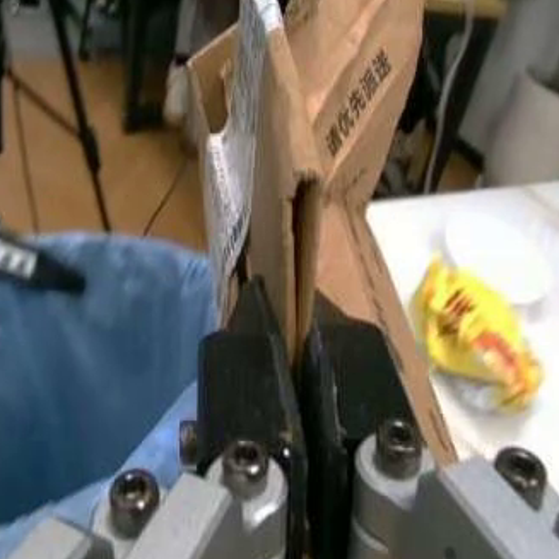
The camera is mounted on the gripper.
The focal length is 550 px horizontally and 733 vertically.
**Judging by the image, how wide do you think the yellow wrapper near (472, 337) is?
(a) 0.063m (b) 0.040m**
a

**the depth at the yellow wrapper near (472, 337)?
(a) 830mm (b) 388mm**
b

